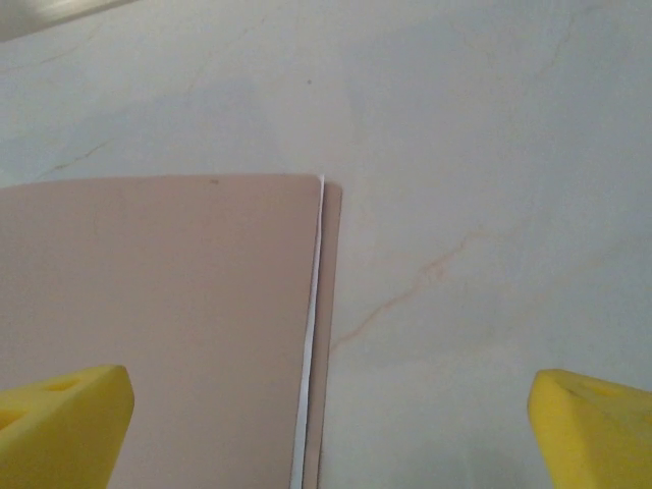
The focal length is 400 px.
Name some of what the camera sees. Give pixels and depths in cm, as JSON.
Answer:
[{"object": "folder", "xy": [153, 316], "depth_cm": 21.4}, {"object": "files", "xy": [308, 346], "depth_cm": 18.8}]

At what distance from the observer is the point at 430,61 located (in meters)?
0.271

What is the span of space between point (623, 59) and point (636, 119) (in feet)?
0.164

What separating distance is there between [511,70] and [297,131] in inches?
5.55

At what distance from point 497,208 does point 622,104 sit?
9.8 centimetres

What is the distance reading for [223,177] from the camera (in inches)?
10.05

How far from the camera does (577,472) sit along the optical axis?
77 millimetres

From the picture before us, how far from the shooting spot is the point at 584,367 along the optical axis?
15.9cm

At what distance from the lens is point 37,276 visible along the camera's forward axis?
0.247 m

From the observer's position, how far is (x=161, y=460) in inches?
6.89

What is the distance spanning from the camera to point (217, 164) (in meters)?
0.264

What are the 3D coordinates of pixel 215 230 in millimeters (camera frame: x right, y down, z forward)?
(-63, -8, 234)

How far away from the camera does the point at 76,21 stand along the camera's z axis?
0.423 m

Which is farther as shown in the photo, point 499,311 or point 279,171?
point 279,171

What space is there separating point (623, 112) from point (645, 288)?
10.6cm

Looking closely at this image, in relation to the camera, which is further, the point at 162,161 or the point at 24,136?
the point at 24,136

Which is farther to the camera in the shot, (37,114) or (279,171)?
(37,114)

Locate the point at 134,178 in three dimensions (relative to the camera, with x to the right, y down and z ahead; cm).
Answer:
(-13.0, -4.5, 27.4)
